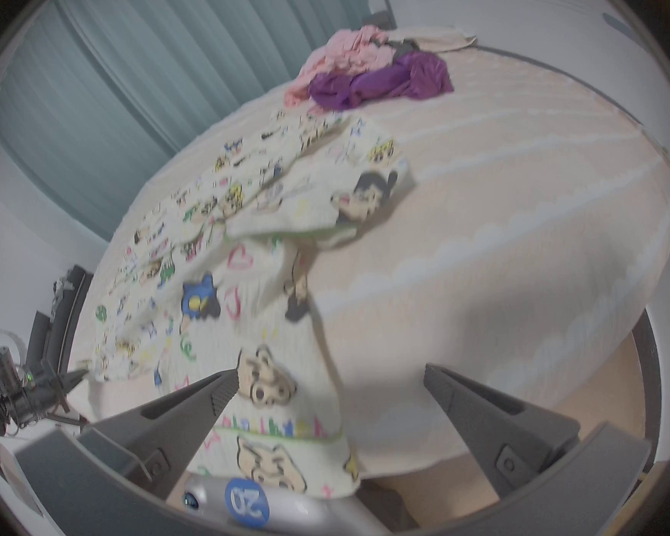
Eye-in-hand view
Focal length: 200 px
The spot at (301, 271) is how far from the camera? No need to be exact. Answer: Around 0.13 meters.
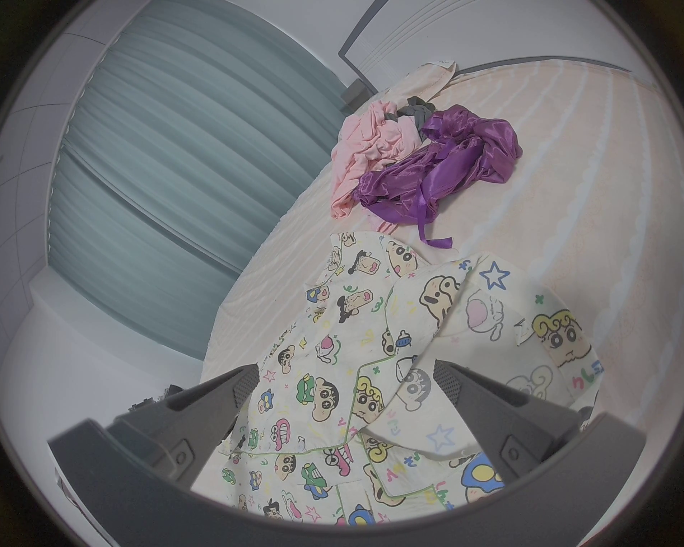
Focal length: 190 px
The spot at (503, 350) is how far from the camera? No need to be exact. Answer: Around 0.11 meters.
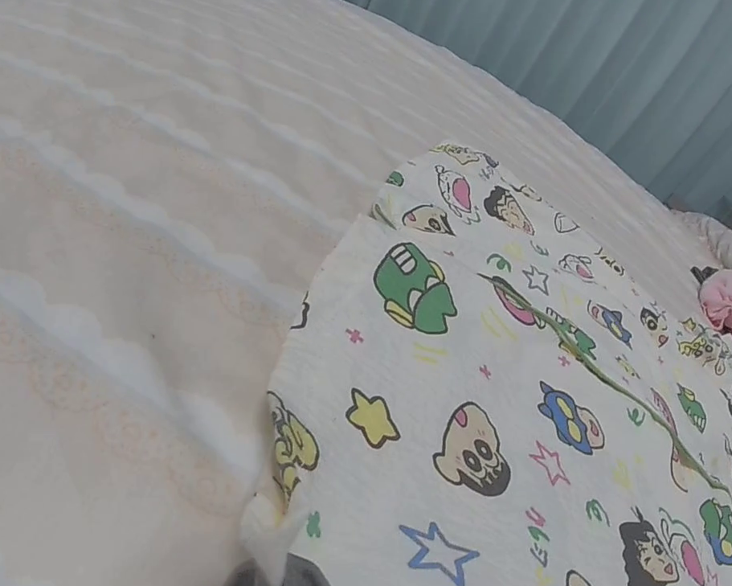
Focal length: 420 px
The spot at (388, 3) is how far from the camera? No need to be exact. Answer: Around 1.35 meters.
